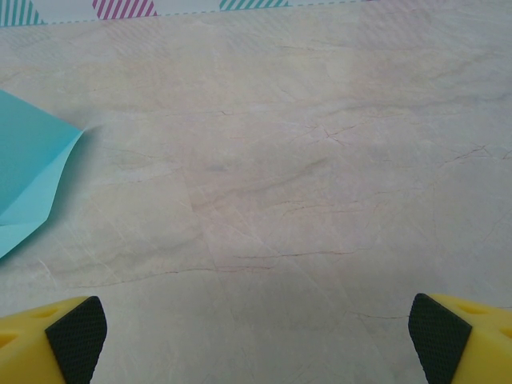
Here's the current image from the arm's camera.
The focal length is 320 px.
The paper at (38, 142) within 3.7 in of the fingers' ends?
nope
